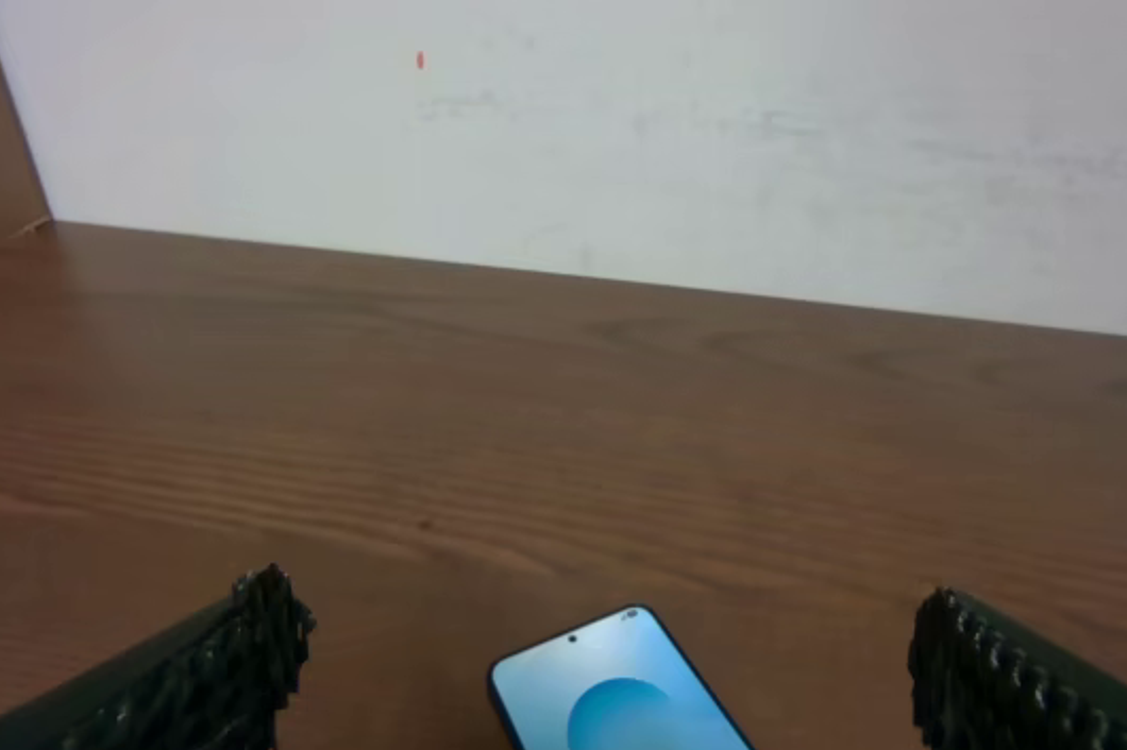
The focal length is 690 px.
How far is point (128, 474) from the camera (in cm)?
35.4
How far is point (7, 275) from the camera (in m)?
0.533
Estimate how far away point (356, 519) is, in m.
0.341
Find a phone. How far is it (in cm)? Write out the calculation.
Location: (604, 700)
Edge pixels: (490, 685), (704, 685)
Apparent size = 704 − 490 = 214 px
Actual size ≈ 8.2 cm
Distance = focal length × actual size / apparent size = 690 × 8.2 / 214 = 26.4 cm
